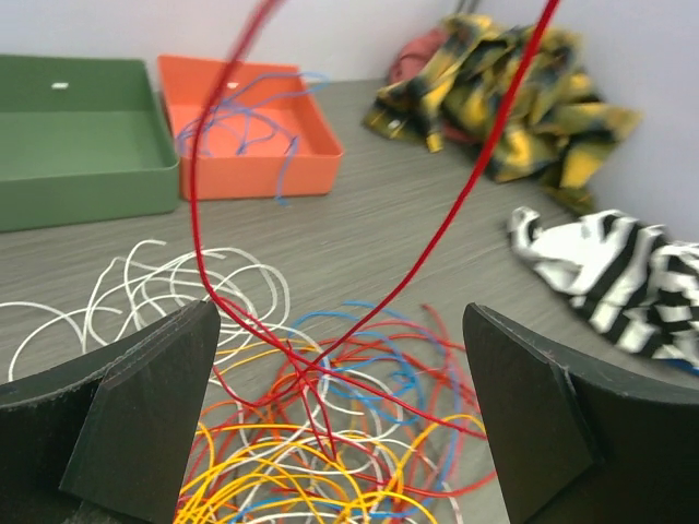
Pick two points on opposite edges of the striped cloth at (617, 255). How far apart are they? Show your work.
Real size: about 13.6 cm
Edge pixels: (593, 327), (631, 217)
Size in pixels = sqrt((631 - 593)^2 + (327 - 217)^2) = 116 px
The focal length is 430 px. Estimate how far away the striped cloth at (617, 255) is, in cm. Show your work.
Distance from the camera = focal length * real size / size in pixels = 430 * 13.6 / 116 = 50.4 cm
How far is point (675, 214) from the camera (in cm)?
60.1
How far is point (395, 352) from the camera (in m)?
0.400
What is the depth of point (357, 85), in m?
0.753
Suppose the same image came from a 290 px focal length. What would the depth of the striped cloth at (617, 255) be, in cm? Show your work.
Distance from the camera = focal length * real size / size in pixels = 290 * 13.6 / 116 = 34.0 cm
